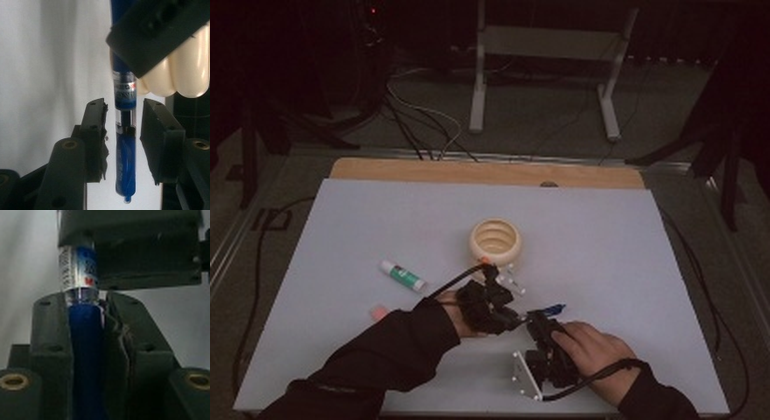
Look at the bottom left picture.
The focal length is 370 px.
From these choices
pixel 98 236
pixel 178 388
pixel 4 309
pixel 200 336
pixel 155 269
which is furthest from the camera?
pixel 200 336

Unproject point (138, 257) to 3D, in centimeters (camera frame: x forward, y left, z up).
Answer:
(12.0, -1.0, 1.8)

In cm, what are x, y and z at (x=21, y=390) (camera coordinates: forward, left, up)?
(6.6, 1.5, -1.4)

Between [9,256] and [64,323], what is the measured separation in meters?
0.106

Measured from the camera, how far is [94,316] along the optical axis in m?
0.092

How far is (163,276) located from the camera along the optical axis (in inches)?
4.94

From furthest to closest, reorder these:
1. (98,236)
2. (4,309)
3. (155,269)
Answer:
(4,309) → (155,269) → (98,236)

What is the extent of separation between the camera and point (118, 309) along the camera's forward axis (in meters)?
0.093

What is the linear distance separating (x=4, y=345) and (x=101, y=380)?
0.296 ft

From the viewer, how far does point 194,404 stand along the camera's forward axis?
2.60 inches

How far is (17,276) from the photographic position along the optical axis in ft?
0.579

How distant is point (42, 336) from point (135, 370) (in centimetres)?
2.1

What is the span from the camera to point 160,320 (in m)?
0.190

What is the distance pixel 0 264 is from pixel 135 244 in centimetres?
8.3

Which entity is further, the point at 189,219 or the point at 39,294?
the point at 39,294

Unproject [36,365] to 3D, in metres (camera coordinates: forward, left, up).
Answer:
(0.074, 0.014, -0.010)

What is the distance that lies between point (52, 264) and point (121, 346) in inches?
4.37

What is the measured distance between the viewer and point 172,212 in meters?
0.086

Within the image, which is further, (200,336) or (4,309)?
(200,336)

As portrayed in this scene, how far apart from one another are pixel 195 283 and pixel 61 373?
7.2cm

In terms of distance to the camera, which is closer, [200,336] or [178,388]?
[178,388]

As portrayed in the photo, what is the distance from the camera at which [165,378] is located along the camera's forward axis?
76mm

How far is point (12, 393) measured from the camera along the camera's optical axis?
2.53 inches
